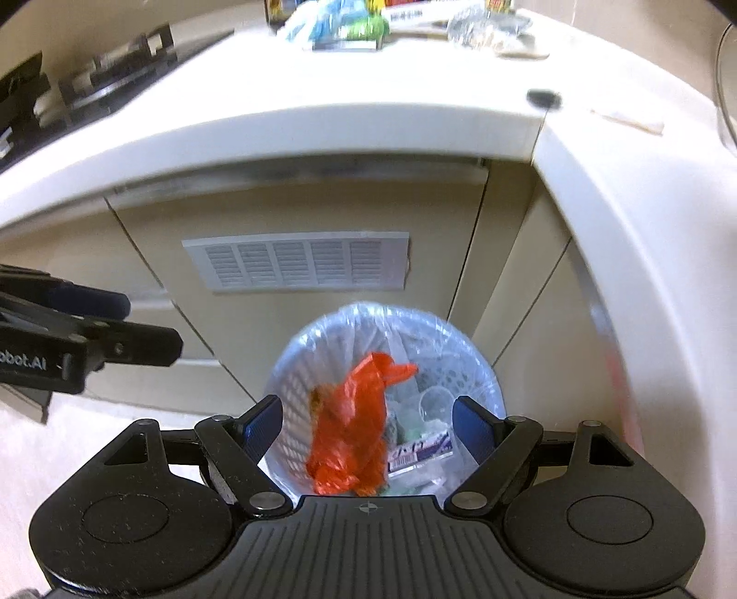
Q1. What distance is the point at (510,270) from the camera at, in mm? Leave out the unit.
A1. 323

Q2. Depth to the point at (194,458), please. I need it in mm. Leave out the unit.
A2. 79

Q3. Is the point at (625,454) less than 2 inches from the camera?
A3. nope

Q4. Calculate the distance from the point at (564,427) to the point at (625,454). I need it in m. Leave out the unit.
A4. 0.172

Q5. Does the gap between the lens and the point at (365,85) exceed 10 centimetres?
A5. yep

